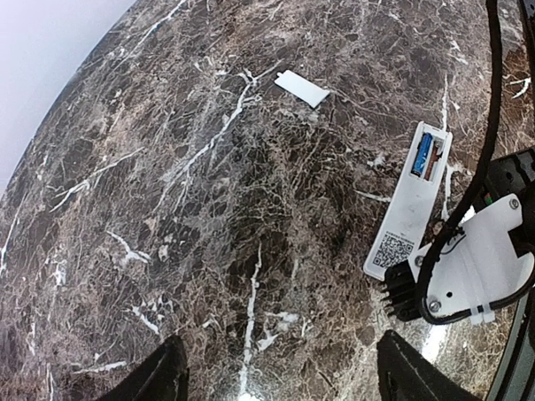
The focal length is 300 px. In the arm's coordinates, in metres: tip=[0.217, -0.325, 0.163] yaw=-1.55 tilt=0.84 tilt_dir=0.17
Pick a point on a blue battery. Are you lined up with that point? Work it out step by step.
Blue battery: at (422, 157)
Going straight down, the gripper lands at: (312, 328)
Gap right in the image: about 0.105 m
Gap up in the image: about 0.136 m
Image right, in the arm's axes = (cos(yaw), sin(yaw)) = (cos(-1.55), sin(-1.55)) = (0.021, -1.000)
Image up, in the arm's axes = (-sin(yaw), cos(yaw)) = (1.000, 0.021)
Move = gap right * image right + gap up * image up = 0.105 * (0.021, -1.000) + 0.136 * (1.000, 0.021) = (0.138, -0.102) m
New position = tip + move = (0.217, -0.325) + (0.138, -0.102) = (0.355, -0.427) m
Distance to move = sqrt(0.138^2 + (-0.102)^2) = 0.172 m
Lined up (within 0.02 m)? 0.172 >= 0.02, so no
